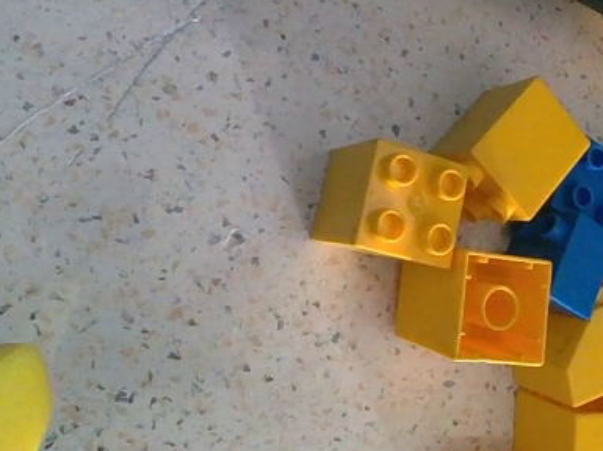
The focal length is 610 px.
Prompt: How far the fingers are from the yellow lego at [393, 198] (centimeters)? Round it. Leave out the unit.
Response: 8

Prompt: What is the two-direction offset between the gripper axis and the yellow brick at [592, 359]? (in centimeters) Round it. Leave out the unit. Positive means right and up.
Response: +8, -8

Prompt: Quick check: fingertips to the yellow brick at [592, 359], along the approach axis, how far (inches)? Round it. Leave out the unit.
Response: 3

